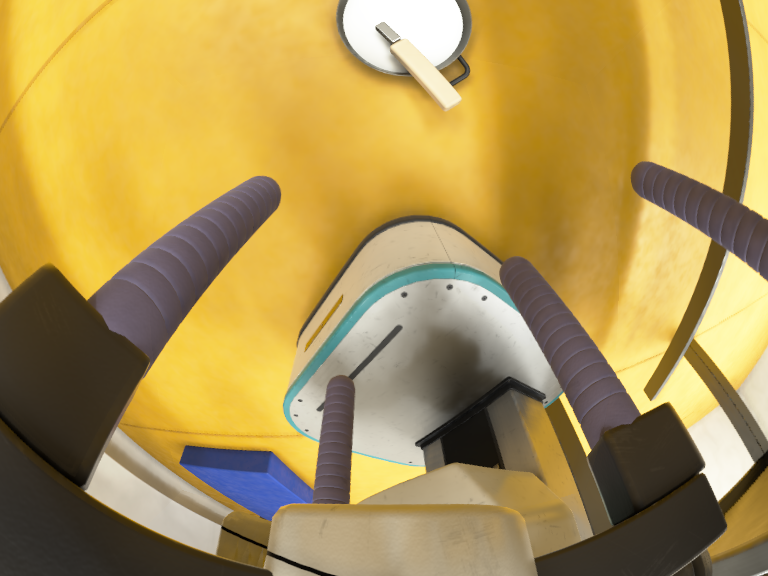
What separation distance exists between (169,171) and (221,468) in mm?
1231

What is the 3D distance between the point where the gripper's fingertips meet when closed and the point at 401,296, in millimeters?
236

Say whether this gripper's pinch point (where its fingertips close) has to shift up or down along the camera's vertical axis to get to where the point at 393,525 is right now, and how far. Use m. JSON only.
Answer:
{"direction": "down", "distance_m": 0.030}

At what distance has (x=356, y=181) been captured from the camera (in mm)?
541

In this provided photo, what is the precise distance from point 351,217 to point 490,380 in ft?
1.326

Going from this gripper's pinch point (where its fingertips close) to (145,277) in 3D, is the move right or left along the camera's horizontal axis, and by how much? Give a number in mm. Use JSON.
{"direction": "left", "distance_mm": 37}

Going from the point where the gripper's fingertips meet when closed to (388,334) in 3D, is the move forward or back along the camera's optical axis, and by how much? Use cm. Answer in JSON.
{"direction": "forward", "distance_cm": 26.7}

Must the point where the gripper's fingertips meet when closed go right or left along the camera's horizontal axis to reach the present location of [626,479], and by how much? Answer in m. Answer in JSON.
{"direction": "right", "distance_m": 0.058}

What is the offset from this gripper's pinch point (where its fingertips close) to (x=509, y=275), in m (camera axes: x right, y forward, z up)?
(0.058, -0.021, 0.007)

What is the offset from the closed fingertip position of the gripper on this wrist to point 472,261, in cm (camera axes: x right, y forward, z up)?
(12.7, 26.0, 3.8)

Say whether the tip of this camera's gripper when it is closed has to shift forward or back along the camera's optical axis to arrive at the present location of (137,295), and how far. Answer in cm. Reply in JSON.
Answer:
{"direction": "back", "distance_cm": 10.4}

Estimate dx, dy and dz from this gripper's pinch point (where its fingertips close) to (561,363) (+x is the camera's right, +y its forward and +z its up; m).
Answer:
(0.058, -0.063, -0.022)

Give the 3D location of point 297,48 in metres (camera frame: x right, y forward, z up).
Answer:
(-0.152, 0.392, 0.422)

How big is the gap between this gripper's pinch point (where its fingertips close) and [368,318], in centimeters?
25.5

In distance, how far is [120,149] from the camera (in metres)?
0.439

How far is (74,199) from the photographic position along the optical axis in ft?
1.556

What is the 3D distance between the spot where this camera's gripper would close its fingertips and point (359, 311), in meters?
0.248

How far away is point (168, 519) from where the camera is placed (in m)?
1.014

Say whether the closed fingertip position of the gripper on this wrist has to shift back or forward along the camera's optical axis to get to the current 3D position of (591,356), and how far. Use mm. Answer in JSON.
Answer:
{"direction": "back", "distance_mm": 70}

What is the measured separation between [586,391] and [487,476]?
0.905 ft
